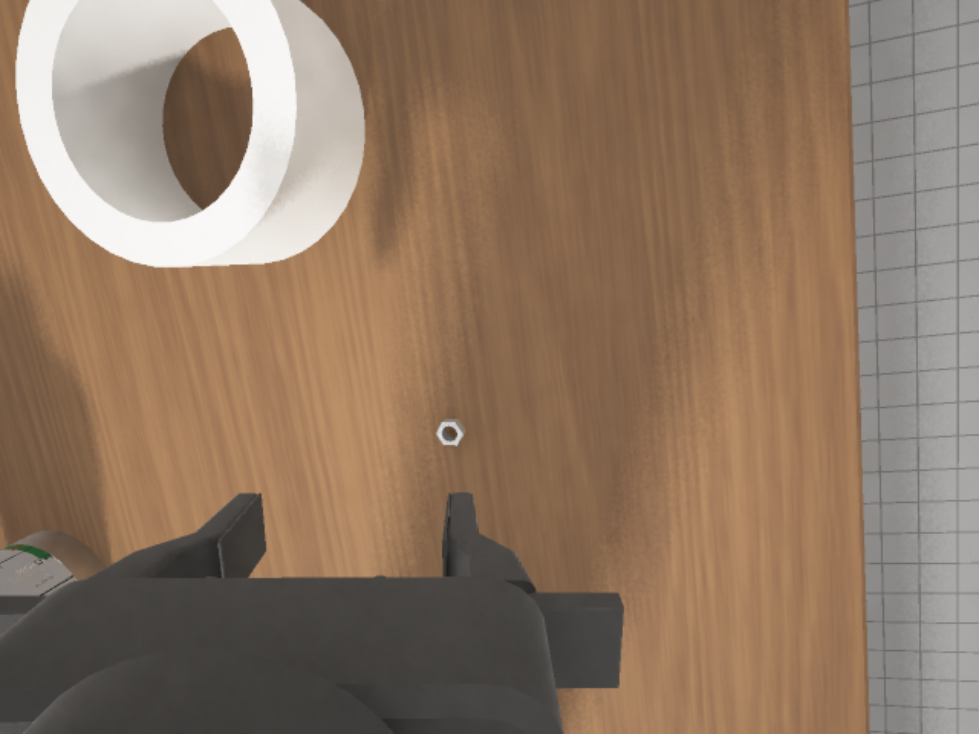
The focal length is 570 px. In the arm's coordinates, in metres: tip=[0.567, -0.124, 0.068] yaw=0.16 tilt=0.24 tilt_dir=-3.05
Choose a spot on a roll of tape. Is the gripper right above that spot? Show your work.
Roll of tape: at (117, 130)
Where the gripper would land: (430, 446)
Error right in the picture ≈ -0.115 m
Error up in the picture ≈ 0.125 m
Picture right, in the arm's axes = (cos(yaw), sin(yaw)) = (cos(0.16), sin(0.16)) = (0.987, 0.159)
Picture up, in the arm's axes = (-sin(yaw), cos(yaw)) = (-0.159, 0.987)
Move = error right · picture right + error up · picture up = -0.115 · (0.987, 0.159) + 0.125 · (-0.159, 0.987) = (-0.133, 0.105) m
Target = tip + move = (0.567, -0.124) + (-0.133, 0.105) = (0.434, -0.019) m
Distance to move = √((-0.133)² + 0.105²) = 0.169 m
Lined up (within 0.02 m)? 0.169 ≥ 0.02, so no
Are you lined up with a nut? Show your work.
Nut: at (445, 436)
Where the gripper would land: (430, 446)
Error right in the picture ≈ 0.007 m
Error up in the picture ≈ 0.006 m
Picture right, in the arm's axes = (cos(yaw), sin(yaw)) = (cos(0.16), sin(0.16)) = (0.987, 0.159)
Picture up, in the arm's axes = (-sin(yaw), cos(yaw)) = (-0.159, 0.987)
Move = error right · picture right + error up · picture up = 0.007 · (0.987, 0.159) + 0.006 · (-0.159, 0.987) = (0.006, 0.007) m
Target = tip + move = (0.567, -0.124) + (0.006, 0.007) = (0.573, -0.117) m
Distance to move = √(0.006² + 0.007²) = 0.009 m
Lined up (within 0.02 m)? 0.009 < 0.02, so yes
